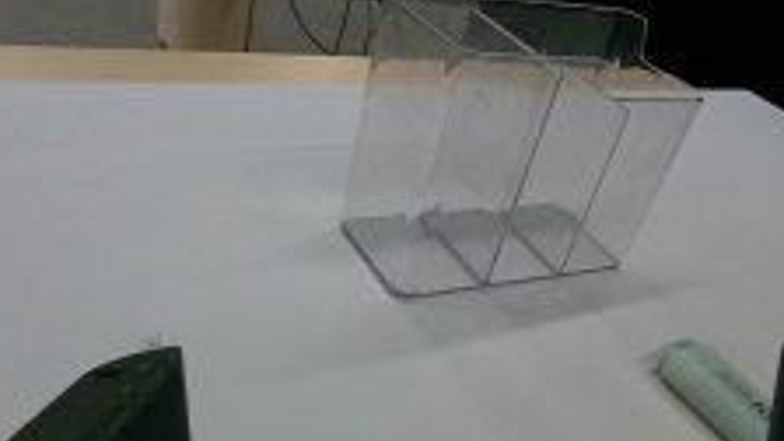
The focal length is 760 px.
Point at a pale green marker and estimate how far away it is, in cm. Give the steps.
Position in the image: (694, 372)
Edges: (701, 418), (741, 378)
Apparent span = √((741 - 701)² + (418 - 378)²) = 57 px
Physical span ≈ 2.1 cm
Distance = focal length · physical span / apparent span = 760 · 2.1 / 57 = 28.0 cm
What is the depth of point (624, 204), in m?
0.33
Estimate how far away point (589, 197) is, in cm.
31.4
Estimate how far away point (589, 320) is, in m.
0.32
